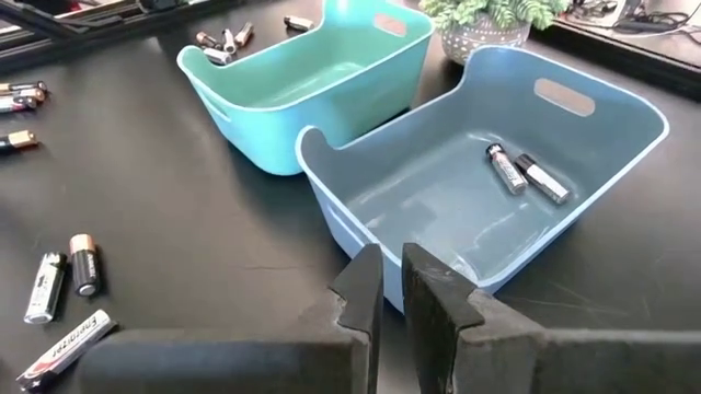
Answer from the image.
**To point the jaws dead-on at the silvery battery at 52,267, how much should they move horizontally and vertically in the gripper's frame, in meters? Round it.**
In gripper coordinates, pointing the fingers straight at the silvery battery at 52,267 calls for a shift of 0.22 meters to the left and 0.07 meters down.

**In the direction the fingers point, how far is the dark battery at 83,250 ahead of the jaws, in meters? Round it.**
In the gripper's forward direction, the gap from the tips to the dark battery at 83,250 measures 0.12 meters.

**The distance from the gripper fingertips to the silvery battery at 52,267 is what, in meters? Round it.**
The gap from the gripper tips to the silvery battery at 52,267 is around 0.25 meters.

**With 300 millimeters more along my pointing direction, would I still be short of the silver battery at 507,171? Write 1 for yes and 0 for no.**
0

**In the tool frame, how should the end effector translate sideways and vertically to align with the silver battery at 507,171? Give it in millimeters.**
The alignment correction needed for the silver battery at 507,171 in the gripper frame is 109 millimeters to the right and 24 millimeters down.

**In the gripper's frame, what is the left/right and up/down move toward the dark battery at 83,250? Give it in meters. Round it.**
The alignment correction needed for the dark battery at 83,250 in the gripper frame is 0.20 meters to the left and 0.07 meters down.

